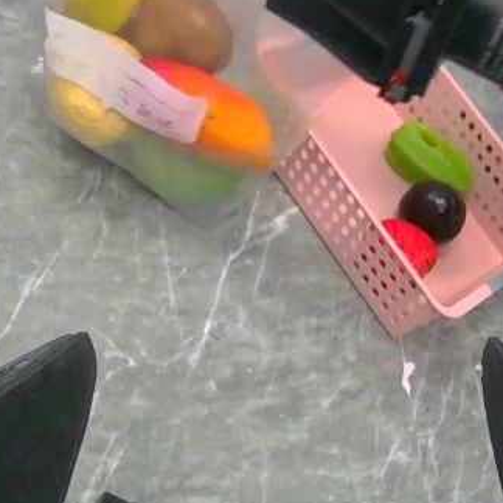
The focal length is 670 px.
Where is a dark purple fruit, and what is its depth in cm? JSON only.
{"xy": [433, 207], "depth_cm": 63.5}
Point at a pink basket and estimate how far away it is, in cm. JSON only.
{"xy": [342, 180], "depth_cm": 56.1}
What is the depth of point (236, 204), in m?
0.60
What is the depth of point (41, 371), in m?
0.12
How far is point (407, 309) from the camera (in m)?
0.57
